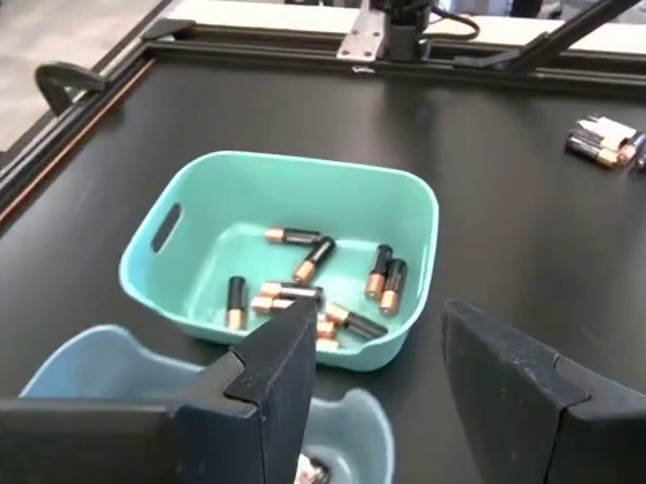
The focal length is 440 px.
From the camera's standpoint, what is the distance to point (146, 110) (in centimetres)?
60.2

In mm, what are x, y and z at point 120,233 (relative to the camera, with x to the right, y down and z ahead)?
(-207, -9, 454)

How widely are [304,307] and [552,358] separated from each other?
5.1 centimetres

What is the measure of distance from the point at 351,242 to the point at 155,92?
16.16 inches

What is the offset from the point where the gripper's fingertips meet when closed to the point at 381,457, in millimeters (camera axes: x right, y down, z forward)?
(16, 92, 115)

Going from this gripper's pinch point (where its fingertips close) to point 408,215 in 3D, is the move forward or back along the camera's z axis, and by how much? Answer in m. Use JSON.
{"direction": "forward", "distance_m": 0.251}

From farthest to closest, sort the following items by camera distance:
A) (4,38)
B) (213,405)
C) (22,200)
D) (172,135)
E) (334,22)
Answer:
(4,38), (334,22), (172,135), (22,200), (213,405)

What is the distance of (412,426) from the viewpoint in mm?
306

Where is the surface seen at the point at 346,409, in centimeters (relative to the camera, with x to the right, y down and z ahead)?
(1.4, 9.8, 25.3)

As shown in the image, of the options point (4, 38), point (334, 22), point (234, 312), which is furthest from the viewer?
point (4, 38)

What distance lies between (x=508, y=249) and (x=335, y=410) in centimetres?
24.5

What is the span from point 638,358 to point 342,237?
0.262 meters

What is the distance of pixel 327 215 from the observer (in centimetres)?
39.9

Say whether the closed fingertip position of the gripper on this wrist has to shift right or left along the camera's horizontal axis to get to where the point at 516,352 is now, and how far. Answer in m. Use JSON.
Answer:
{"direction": "right", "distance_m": 0.019}

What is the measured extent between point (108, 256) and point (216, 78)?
13.21 inches

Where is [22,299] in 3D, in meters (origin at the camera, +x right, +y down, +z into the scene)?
(-0.276, 0.053, 0.407)

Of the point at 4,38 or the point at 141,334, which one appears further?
the point at 4,38

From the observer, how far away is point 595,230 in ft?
1.379

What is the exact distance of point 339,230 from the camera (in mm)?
406

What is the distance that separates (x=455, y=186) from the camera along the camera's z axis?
18.48 inches

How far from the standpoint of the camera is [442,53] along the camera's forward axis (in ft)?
2.119

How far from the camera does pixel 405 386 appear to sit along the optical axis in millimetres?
326

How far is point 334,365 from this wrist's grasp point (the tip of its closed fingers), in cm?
21.1

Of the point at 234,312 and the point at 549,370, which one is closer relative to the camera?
the point at 549,370

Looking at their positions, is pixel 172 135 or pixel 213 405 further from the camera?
pixel 172 135

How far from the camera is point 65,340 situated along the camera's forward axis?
0.375m

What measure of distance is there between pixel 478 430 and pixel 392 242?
1.015 feet
